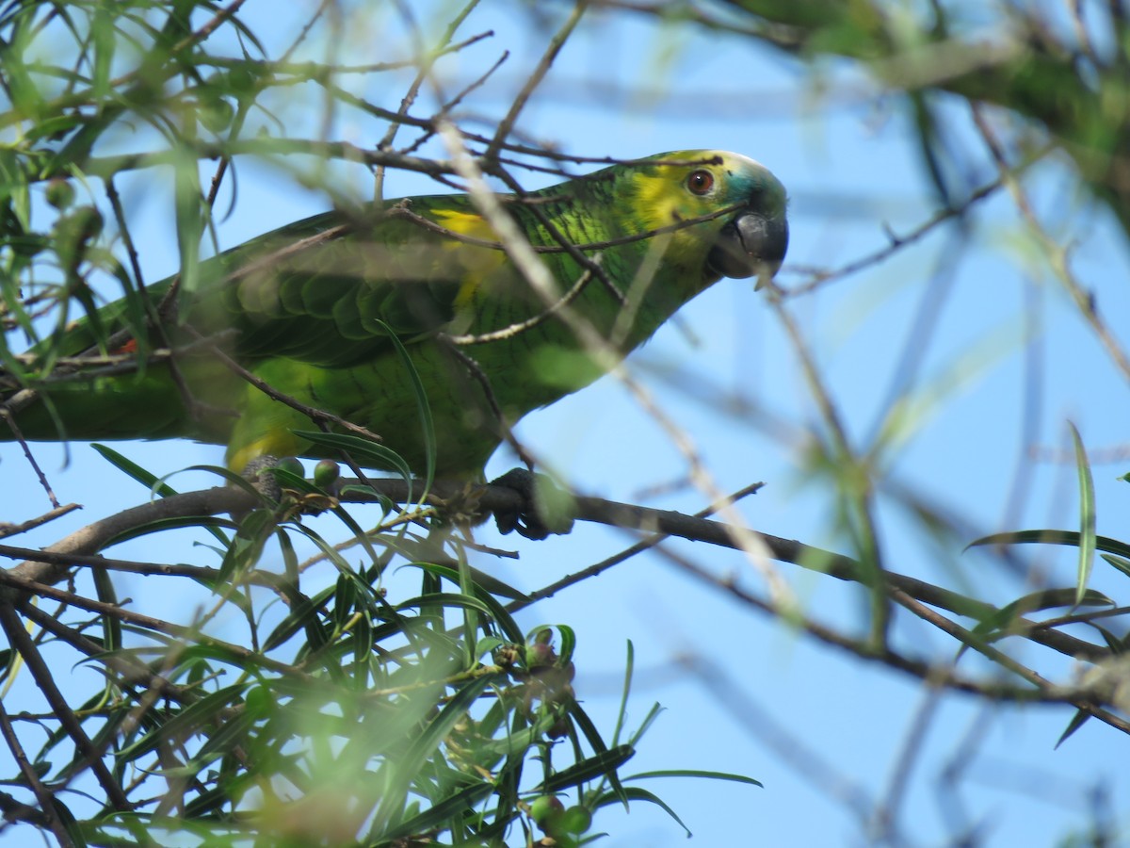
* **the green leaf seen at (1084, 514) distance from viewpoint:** 59 centimeters
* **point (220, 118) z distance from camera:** 58 centimeters
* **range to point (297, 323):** 85 centimeters
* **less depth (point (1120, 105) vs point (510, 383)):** point (1120, 105)
